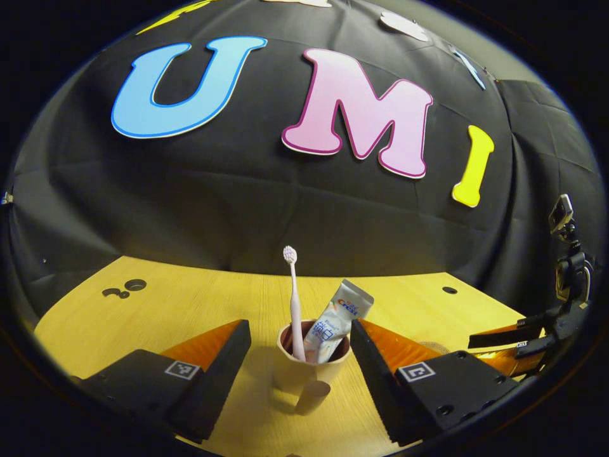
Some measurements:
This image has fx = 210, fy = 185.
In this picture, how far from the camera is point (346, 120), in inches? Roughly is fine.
14 inches
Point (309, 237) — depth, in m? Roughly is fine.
0.45 meters
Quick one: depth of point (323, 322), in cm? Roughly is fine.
17 centimeters
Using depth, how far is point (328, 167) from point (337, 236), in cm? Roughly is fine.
18 centimeters
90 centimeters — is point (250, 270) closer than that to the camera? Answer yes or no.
yes
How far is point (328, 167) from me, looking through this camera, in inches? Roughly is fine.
15 inches
